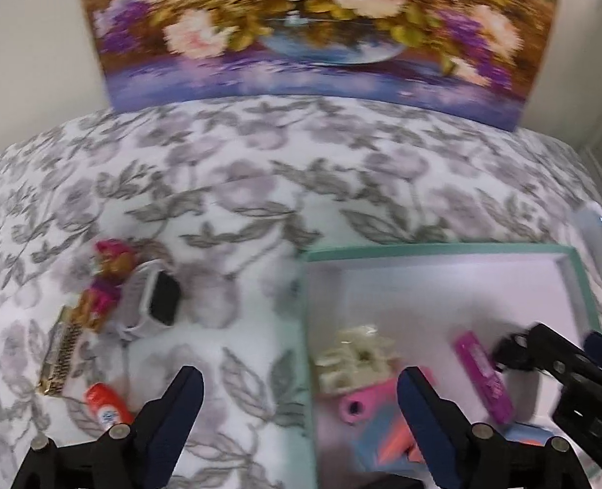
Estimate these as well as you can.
- Taking 10 centimetres as the threshold, is the boxy white watch at <153, 298> beyond it from the camera?
- yes
- How far is the floral fleece bed at <226, 190> from where the picture was taken?
- approx. 26.6 centimetres
- how far away is the orange-capped tube at <109, 408> from the camera in this shot
- approx. 16.0 centimetres
- How far off is the floral fleece bed at <226, 190> from the figurine at <106, 278>?
- approx. 12.9 centimetres
